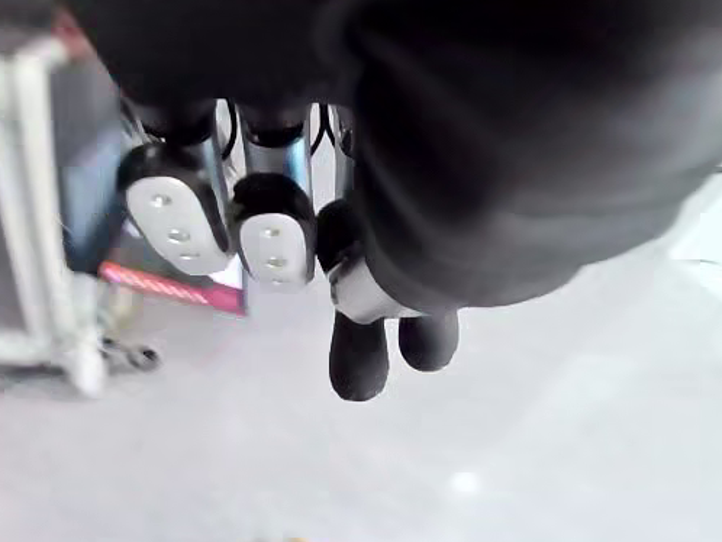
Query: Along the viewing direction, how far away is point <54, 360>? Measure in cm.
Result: about 63.7 centimetres
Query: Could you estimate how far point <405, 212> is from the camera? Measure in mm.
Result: about 64 millimetres
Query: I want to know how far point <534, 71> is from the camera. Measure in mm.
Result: about 45 millimetres
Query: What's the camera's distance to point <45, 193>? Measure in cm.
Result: about 48.8 centimetres
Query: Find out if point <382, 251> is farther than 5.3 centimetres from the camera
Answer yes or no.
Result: yes
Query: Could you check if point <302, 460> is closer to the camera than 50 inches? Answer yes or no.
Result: yes
